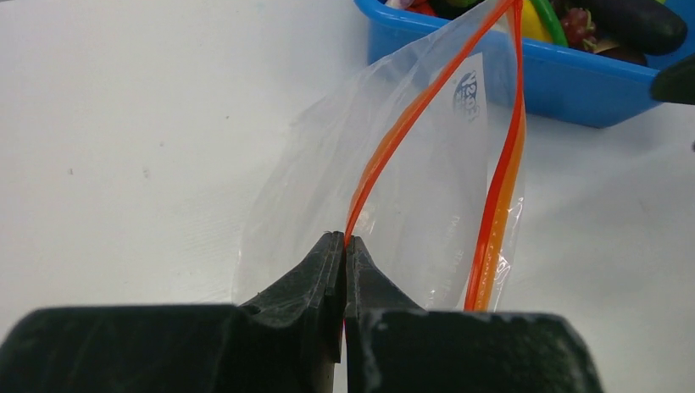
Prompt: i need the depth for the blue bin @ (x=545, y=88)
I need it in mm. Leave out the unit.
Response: 400

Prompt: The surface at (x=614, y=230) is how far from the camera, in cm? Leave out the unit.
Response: 42.0

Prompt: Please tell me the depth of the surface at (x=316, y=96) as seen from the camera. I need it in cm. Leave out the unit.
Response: 44.2

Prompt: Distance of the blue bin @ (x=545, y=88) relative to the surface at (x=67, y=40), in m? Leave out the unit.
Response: 0.549

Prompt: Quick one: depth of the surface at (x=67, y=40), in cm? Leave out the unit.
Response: 43.4

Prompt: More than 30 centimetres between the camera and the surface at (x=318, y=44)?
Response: Yes

